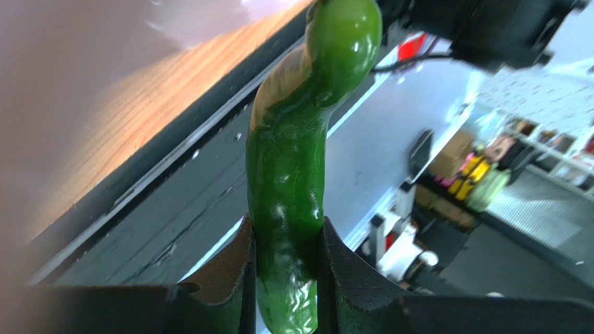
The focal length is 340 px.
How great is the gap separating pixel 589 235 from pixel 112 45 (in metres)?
4.450

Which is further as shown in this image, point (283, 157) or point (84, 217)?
point (84, 217)

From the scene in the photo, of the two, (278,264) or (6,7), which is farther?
(6,7)

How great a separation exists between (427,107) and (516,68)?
1.034ft

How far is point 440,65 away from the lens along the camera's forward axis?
57.6 centimetres

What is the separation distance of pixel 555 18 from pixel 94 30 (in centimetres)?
35.6

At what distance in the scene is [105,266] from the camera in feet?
0.892

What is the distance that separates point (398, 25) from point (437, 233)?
290.2 cm

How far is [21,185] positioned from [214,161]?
0.139 metres

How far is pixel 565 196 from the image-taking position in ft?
11.745

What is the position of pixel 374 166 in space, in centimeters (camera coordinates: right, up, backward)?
(13.6, 0.0, -59.9)

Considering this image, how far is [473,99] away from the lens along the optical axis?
858 mm

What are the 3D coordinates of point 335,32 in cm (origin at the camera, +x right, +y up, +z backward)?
(0.9, 3.1, -8.0)

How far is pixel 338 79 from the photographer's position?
0.282 ft

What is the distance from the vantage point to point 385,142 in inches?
22.66

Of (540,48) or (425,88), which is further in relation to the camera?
(425,88)

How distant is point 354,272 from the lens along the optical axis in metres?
0.085

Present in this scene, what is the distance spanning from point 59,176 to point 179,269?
0.166 metres

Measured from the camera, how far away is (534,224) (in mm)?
3602

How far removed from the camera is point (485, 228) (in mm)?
3845

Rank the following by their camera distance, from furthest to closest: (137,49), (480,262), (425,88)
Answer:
(480,262)
(425,88)
(137,49)

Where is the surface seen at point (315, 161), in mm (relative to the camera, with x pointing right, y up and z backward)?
(6, 2, -113)

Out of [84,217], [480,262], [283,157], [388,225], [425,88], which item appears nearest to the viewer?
[283,157]
